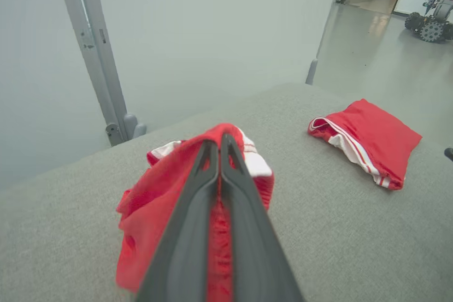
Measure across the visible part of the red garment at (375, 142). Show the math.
Actual span ≈ 15.5 cm
Edge pixels: (334, 113), (407, 165)
Span in the image = √((407 - 334)² + (165 - 113)²) = 90 px
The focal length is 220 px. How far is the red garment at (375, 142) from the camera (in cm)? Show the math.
Depth = focal length · actual span / span in the image = 220 · 15.5 / 90 = 37.9 cm
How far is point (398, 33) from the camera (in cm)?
275.7
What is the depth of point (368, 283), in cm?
24.7
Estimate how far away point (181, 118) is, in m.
0.849
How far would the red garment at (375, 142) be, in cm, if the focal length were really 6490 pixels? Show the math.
Depth = focal length · actual span / span in the image = 6490 · 15.5 / 90 = 1117.7 cm
